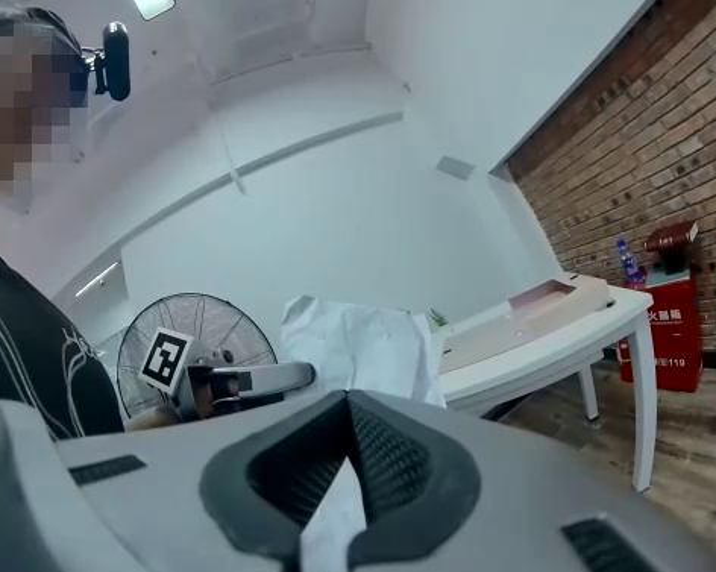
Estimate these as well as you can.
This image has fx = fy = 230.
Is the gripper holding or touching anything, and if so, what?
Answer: It appears to have a piece of thin white material between its dark jaws.
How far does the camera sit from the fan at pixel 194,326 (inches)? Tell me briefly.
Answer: Looks like 34.5 inches.
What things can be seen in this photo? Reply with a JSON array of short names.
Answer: ["gripper", "person with blurred face", "fan", "black and white square marker", "crumpled white material", "white table", "red box", "bottle", "brick wall", "ceiling light", "wooden floor"]
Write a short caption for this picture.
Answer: Gripper view of a room with a white table and brick wall
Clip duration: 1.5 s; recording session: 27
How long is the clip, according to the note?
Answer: 1.5 s
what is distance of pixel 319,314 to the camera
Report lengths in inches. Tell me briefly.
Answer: About 10.4 inches.
